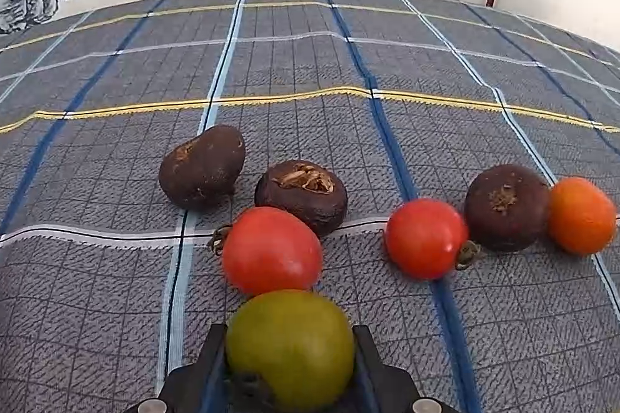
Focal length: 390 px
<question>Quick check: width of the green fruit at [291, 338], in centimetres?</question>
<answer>~3.5 cm.</answer>
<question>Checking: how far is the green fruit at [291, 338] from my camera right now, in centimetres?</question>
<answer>~9.7 cm.</answer>
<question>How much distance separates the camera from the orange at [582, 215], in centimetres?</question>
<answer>~13.7 cm.</answer>
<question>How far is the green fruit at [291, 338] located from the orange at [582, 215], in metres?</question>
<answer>~0.142 m.</answer>
